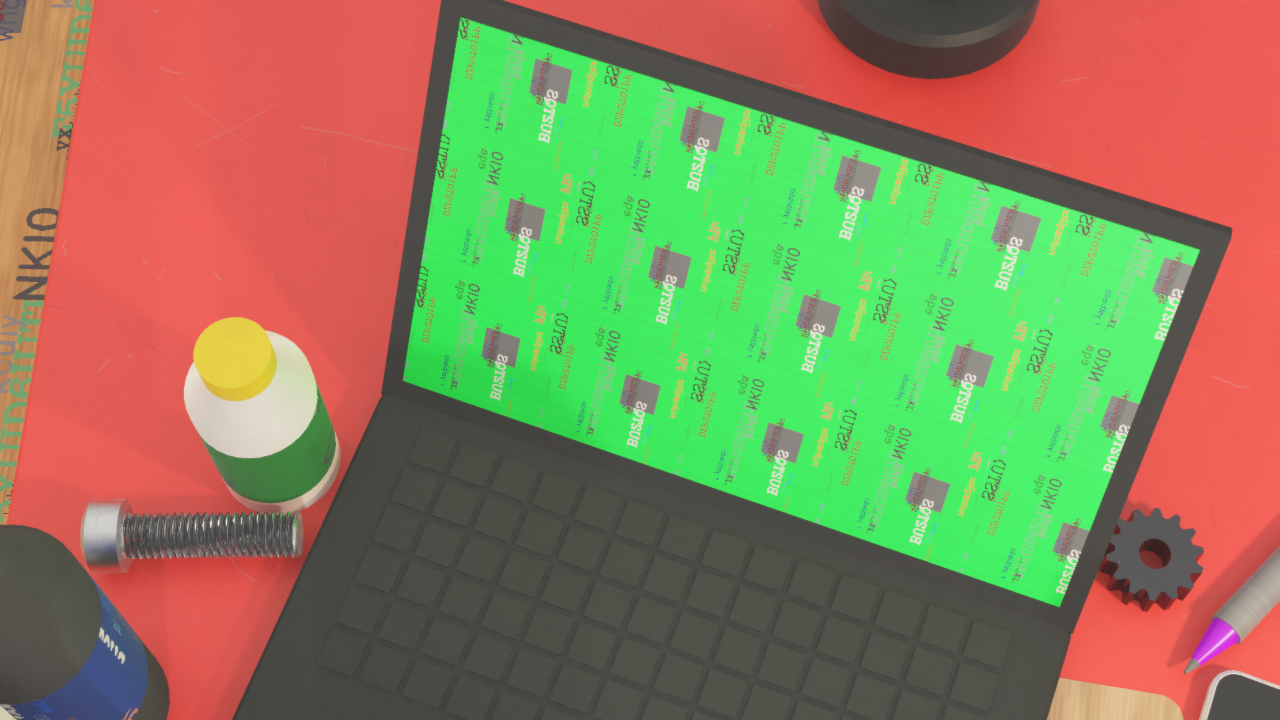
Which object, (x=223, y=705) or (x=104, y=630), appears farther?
(x=223, y=705)

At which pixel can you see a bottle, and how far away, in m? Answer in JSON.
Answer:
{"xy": [261, 417], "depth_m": 0.816}

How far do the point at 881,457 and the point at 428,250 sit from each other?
0.20m

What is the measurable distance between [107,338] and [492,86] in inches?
9.26

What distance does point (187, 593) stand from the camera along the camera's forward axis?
0.88 m

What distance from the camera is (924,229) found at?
0.79m

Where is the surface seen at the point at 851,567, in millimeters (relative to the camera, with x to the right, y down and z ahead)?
(88, 87, 867)

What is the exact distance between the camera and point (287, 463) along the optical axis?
847mm

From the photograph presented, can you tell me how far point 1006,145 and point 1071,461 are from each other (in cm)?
20.4

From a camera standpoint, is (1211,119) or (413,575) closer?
(413,575)

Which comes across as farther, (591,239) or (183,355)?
(183,355)

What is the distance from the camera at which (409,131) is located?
3.186 ft

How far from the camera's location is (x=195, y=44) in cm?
99.2

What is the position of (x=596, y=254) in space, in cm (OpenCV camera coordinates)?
(-1.8, -4.2, 83.6)

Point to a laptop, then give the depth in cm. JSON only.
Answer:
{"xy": [728, 406], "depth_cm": 85.2}

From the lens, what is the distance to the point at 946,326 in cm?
80.5

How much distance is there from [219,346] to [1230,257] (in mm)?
453

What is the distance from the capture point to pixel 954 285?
0.80 meters

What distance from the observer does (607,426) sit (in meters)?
0.87
